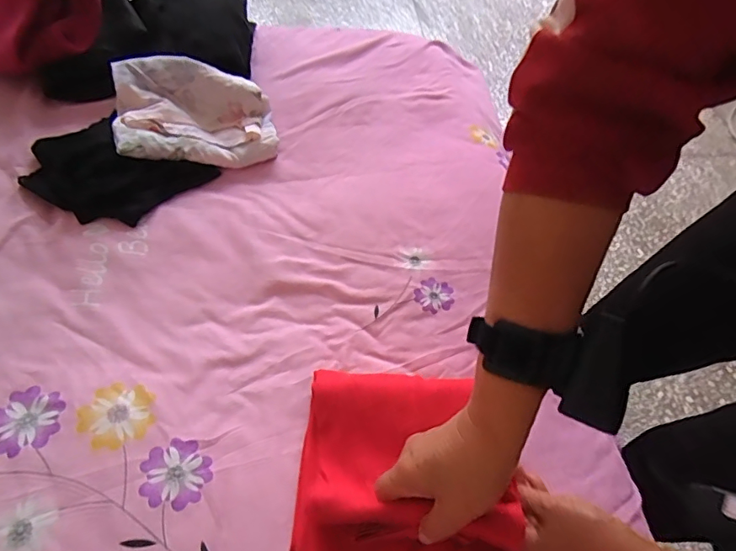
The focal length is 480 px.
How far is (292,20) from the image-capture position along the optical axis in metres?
1.814

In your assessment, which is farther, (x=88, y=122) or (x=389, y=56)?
(x=389, y=56)

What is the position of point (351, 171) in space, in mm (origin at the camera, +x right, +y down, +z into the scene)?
(-25, -149, 694)

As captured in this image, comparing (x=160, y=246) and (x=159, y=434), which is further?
(x=160, y=246)

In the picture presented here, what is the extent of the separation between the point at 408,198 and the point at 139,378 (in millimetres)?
402

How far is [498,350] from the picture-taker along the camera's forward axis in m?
0.331

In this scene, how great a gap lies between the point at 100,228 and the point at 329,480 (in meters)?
0.411

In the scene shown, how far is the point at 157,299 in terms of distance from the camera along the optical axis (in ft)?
1.785

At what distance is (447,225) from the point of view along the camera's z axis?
0.633 m

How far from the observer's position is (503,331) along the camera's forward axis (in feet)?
1.093

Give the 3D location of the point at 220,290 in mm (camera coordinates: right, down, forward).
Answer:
(-177, 18, 563)

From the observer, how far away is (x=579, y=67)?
0.894ft

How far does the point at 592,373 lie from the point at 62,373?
1.564ft

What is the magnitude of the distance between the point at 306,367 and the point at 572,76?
0.364m

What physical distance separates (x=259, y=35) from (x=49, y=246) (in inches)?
20.24

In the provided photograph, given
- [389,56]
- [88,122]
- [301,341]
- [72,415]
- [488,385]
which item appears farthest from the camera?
[389,56]

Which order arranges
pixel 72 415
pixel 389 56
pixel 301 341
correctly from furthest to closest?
1. pixel 389 56
2. pixel 301 341
3. pixel 72 415

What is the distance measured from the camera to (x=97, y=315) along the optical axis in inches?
20.38

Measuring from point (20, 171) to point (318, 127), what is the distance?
0.414m

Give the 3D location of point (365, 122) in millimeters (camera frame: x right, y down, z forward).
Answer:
(-7, -234, 748)

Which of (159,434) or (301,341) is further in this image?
(301,341)

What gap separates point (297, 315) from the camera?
56.0cm

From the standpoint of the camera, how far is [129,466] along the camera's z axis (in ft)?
1.369
